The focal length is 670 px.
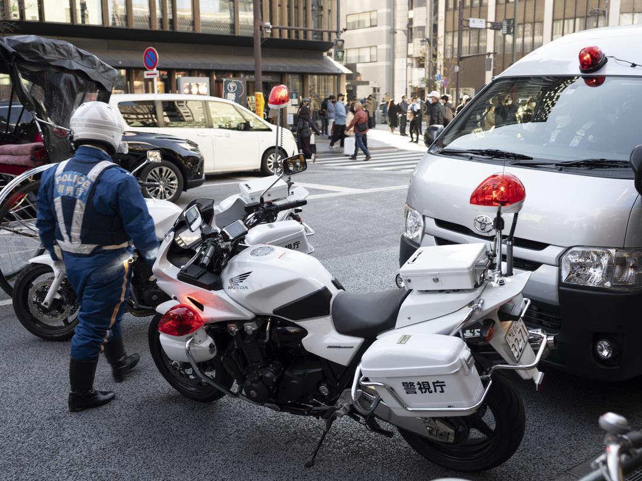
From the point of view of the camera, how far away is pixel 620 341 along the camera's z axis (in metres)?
3.47

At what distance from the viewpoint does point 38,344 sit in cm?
507

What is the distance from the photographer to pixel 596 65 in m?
4.37

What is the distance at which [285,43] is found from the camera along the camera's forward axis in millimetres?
36649

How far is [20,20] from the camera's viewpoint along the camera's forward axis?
2847cm

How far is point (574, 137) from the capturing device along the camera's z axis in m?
4.24

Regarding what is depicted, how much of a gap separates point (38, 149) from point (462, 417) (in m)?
5.10

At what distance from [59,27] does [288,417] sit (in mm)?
29862

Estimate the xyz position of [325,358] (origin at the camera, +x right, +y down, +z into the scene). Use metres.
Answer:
(0.02, 0.57, 3.24)

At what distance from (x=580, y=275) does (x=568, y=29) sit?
6282 cm

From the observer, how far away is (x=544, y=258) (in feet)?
12.0

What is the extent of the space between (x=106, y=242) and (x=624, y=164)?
9.78 ft

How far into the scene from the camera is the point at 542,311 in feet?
12.1

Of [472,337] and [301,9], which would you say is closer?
[472,337]

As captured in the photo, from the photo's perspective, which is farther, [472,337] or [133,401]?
[133,401]

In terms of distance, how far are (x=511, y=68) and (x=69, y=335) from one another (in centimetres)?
395

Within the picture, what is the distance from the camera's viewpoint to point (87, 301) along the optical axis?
152 inches

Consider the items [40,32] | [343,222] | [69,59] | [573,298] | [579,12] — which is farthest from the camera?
[579,12]

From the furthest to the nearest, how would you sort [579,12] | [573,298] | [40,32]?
[579,12]
[40,32]
[573,298]

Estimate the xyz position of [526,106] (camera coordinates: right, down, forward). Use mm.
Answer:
(1446, -941, 4691)

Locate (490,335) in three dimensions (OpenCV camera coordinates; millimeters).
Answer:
(735, 411, 2894)

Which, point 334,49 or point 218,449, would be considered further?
point 334,49

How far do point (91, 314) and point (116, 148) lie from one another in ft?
3.22
